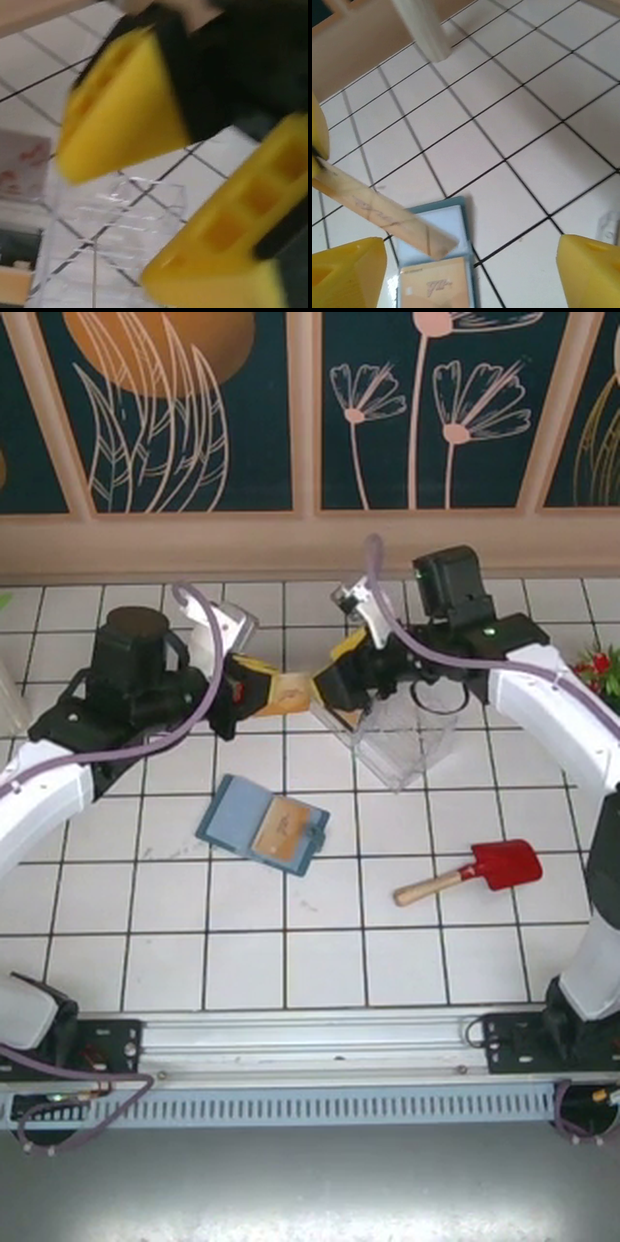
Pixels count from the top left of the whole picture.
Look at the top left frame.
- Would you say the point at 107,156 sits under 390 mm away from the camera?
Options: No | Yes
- Yes
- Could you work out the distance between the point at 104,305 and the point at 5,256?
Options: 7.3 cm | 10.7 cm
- 10.7 cm
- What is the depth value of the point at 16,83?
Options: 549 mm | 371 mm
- 549 mm
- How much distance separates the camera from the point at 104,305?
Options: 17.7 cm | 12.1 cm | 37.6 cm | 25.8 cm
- 37.6 cm
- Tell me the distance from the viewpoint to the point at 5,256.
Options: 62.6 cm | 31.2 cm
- 31.2 cm
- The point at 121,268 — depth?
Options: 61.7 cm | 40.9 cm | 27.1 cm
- 40.9 cm
